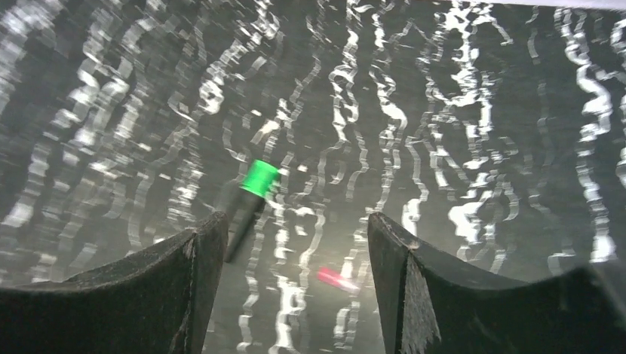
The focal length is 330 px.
Distance of the point at column 588, row 88 from the lens, in millimeters? Return JSON.

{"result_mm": 363}

Say the depth of the point at column 23, row 115. (in millimeters) Return JSON.

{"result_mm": 409}

Looking at this photo, what's the depth of the point at column 140, row 13, in millimeters? Return JSON.

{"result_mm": 455}

What's the depth to the point at column 507, row 155, in millimeters? Return JSON.

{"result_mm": 343}

What's the as-the-crow-flies distance from the point at column 120, row 220 to the point at column 23, row 115, in millimeters? Return JSON.

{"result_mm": 209}

